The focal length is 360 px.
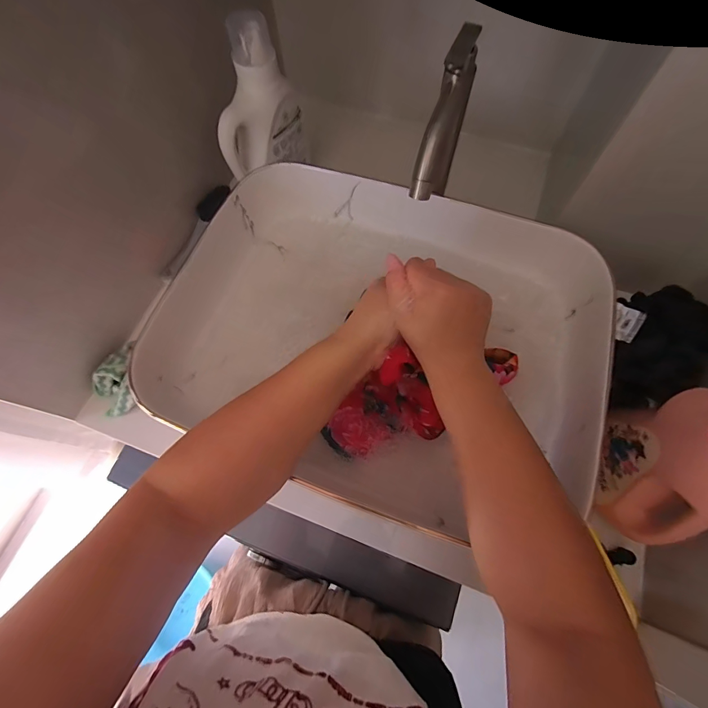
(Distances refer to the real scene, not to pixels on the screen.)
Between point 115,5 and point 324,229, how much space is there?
14.95 inches

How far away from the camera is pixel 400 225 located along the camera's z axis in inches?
21.94

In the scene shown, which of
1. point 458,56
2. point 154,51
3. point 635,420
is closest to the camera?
point 458,56

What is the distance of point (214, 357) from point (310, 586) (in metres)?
0.341

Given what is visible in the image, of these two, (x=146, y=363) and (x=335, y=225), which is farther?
(x=335, y=225)

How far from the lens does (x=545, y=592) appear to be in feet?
0.858

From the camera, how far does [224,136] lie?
0.498 meters

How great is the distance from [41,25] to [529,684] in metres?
0.781

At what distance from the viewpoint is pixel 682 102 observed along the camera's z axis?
39.3 centimetres

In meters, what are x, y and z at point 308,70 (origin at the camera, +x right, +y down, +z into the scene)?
(-0.085, -0.532, 0.684)

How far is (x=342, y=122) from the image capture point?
73.8 cm

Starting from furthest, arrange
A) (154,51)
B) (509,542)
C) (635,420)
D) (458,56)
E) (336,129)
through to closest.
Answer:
1. (336,129)
2. (154,51)
3. (635,420)
4. (458,56)
5. (509,542)

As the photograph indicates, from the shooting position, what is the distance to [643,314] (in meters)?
0.407

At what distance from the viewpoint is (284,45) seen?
65.4 centimetres

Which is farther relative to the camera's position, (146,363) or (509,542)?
(146,363)

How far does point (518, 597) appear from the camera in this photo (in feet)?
0.897

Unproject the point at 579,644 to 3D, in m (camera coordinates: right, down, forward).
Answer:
(0.143, 0.184, 0.231)

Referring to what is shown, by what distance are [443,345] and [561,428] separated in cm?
22.5

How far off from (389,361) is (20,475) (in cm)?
159.7

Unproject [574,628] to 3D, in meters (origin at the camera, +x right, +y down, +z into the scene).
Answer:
(0.144, 0.179, 0.239)

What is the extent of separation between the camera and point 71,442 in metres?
1.190

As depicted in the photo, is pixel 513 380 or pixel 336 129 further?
pixel 336 129

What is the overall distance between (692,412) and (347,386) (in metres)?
0.330
